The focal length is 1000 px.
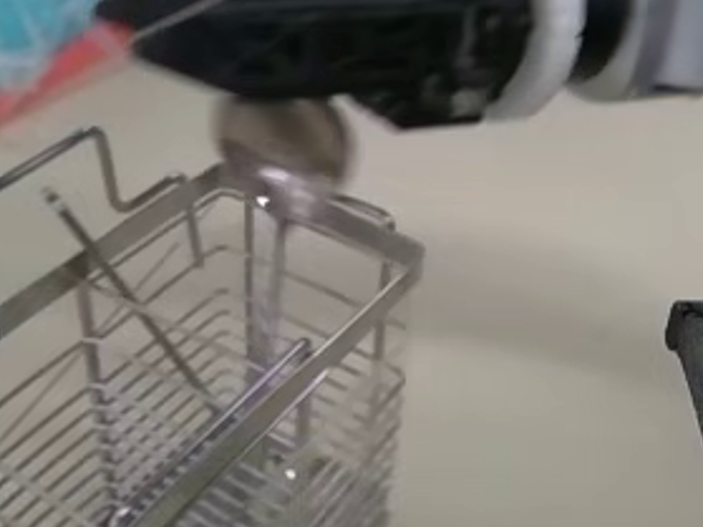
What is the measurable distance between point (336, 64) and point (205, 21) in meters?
0.036

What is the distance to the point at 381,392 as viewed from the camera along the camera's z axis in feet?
1.116

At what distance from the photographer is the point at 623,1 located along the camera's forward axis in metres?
0.275

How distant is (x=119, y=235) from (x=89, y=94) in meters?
0.420

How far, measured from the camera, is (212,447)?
0.224m

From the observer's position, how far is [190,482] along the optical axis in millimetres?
220

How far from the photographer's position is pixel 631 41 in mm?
280

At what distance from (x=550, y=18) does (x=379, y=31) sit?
0.046 meters

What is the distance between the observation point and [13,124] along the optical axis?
0.638 meters

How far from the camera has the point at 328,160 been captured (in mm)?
298

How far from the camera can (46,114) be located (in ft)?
2.136

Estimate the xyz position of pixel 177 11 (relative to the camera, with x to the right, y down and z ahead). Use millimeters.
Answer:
(-41, -60, 233)

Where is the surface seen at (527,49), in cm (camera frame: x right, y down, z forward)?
(4.5, -5.5, 26.4)

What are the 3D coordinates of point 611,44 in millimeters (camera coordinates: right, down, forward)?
(70, -60, 280)

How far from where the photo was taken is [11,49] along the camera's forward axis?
1.890 feet
